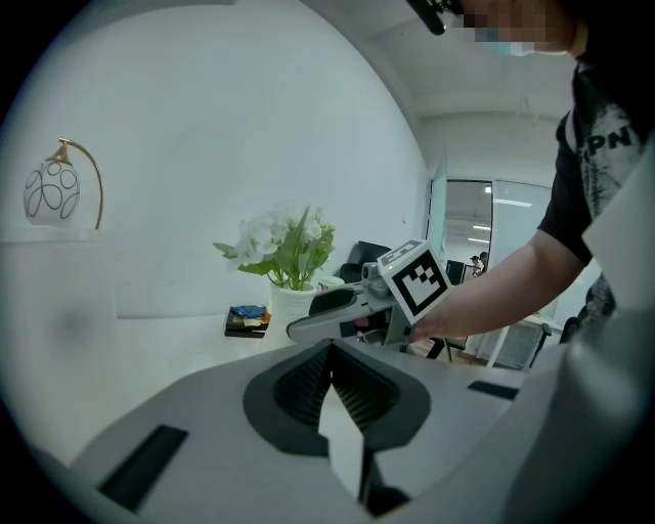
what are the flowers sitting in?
The flowers are in a white vase.
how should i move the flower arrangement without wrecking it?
Grip the container, keep it upright, avoid the petals.
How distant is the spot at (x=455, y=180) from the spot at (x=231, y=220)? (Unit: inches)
Around 81.0 inches
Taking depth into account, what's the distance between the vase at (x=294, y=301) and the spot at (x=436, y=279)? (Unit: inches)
Around 6.2 inches
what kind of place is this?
It looks like an indoor office-like room with white walls and a doorway in the back.
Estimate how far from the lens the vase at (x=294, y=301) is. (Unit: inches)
Around 6.6 inches
